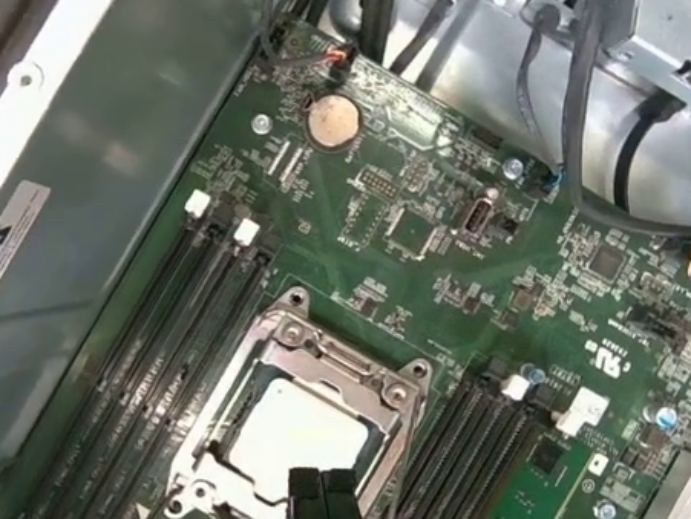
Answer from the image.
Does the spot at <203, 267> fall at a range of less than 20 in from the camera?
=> yes
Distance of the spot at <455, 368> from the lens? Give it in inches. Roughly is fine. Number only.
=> 10
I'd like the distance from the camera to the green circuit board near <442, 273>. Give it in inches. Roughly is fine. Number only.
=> 10
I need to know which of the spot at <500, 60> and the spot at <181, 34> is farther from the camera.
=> spot at <500, 60>
